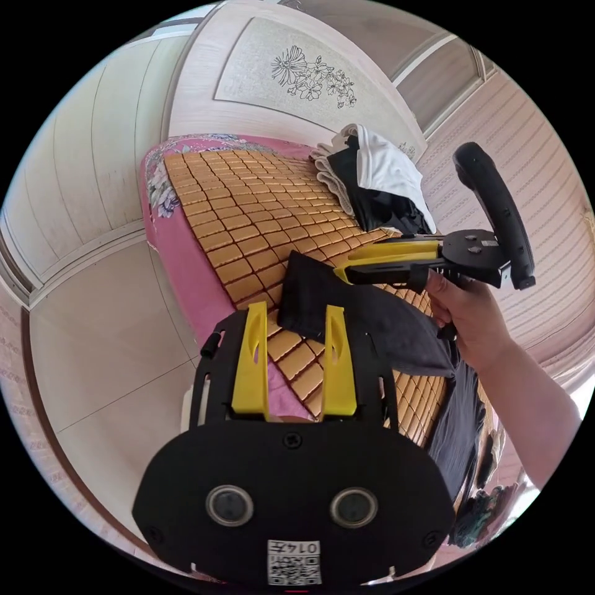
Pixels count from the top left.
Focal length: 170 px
Give me the range from the camera to the point at (330, 151). Measure in inches.
around 16.6 in
Can you tell if the point at (267, 298) is closer to the camera than the point at (400, 194)?
yes
I want to know how far the point at (313, 250) is from the point at (330, 151). Measure in inches.
around 15.8 in
Checking: how far is the point at (247, 242) from my camera right now (inches)?
around 10.3 in
Checking: how far is the point at (304, 367) from my camera right now (inches)?
around 8.4 in
What is the Euclidean distance between the point at (247, 242) and the point at (176, 404) (inches)?
around 30.8 in
